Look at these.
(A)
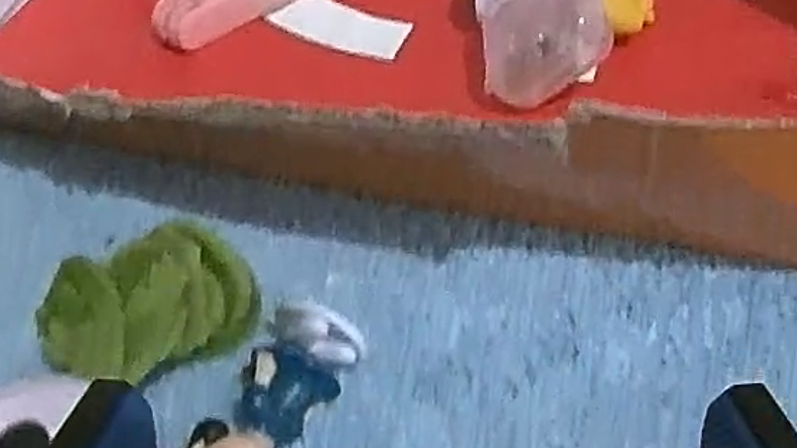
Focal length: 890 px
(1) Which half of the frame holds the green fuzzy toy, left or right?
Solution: left
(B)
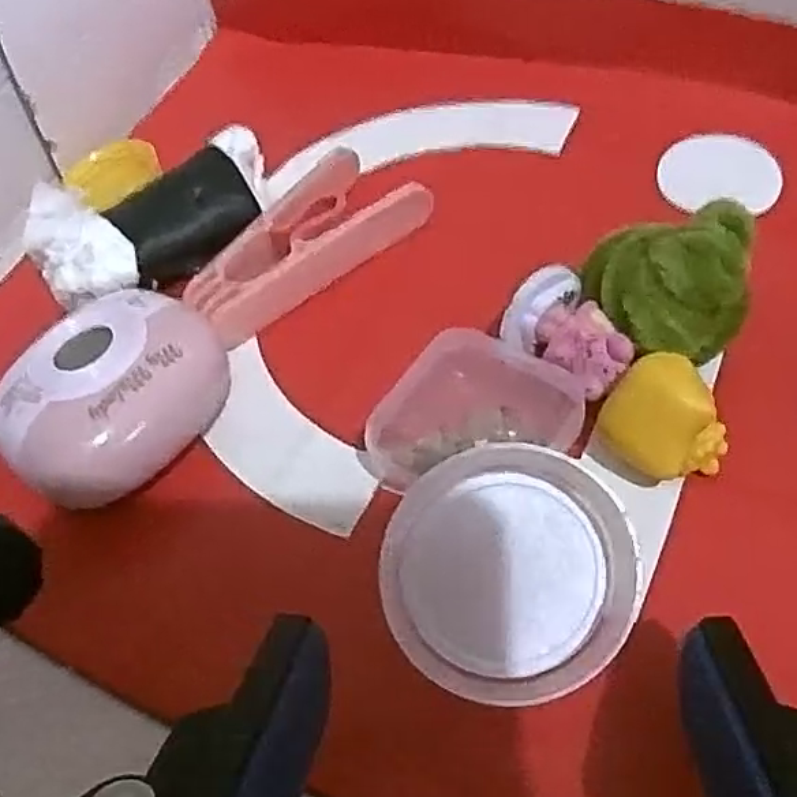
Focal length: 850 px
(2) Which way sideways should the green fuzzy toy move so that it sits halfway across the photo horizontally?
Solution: left
